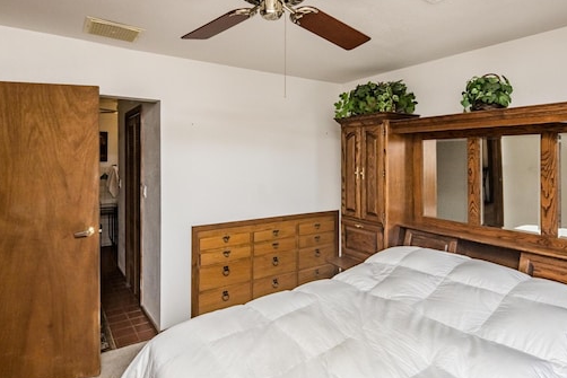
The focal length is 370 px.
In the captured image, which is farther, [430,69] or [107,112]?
[107,112]

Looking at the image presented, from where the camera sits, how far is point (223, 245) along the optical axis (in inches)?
139

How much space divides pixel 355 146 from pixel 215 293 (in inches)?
75.8

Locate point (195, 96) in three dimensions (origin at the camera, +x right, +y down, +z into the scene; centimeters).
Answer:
(-79, -84, 344)

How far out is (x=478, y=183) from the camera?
110 inches

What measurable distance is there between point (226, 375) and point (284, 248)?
8.30 ft

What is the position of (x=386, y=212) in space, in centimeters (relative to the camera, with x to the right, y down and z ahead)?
(91, 21, 318)

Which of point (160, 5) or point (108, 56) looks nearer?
point (160, 5)

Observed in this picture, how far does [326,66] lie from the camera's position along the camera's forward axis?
356 cm

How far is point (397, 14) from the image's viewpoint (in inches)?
91.7

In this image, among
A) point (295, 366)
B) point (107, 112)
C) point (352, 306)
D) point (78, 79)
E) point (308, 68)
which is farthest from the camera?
point (107, 112)

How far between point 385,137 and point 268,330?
81.3 inches

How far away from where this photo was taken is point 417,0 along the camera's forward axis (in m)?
2.14

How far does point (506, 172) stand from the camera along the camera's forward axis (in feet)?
8.65

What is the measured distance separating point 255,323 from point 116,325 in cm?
231

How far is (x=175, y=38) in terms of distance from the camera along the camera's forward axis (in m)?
2.86

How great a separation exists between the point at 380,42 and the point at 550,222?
1.78m

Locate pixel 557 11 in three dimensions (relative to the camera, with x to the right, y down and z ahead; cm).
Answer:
(170, -110, 224)

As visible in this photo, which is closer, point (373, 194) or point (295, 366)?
point (295, 366)

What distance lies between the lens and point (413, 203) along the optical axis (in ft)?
10.8

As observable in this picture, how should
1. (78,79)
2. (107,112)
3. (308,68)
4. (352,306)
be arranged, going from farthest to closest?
(107,112), (308,68), (78,79), (352,306)

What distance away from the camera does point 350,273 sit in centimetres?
247

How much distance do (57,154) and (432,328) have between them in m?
2.59
